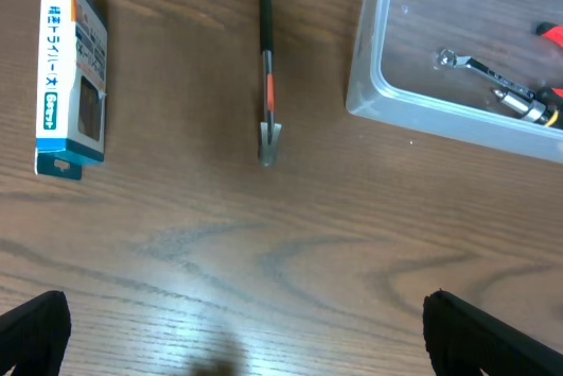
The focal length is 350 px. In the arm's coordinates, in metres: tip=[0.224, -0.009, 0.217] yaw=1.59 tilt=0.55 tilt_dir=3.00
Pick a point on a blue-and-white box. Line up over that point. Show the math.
Blue-and-white box: at (72, 30)
Where the gripper would land: (235, 241)
Error right in the image ≈ -0.122 m
Error up in the image ≈ 0.158 m
Image right, in the arm's axes = (cos(yaw), sin(yaw)) = (cos(1.59), sin(1.59)) = (-0.019, 1.000)
Image up, in the arm's axes = (-sin(yaw), cos(yaw)) = (-1.000, -0.019)
Move = error right * image right + error up * image up = -0.122 * (-0.019, 1.000) + 0.158 * (-1.000, -0.019) = (-0.156, -0.125) m
Target = tip + move = (0.224, -0.009) + (-0.156, -0.125) = (0.068, -0.134) m
Distance to move = sqrt((-0.156)^2 + (-0.125)^2) = 0.200 m
Lined up to begin with (within 0.02 m)? 0.200 >= 0.02, so no
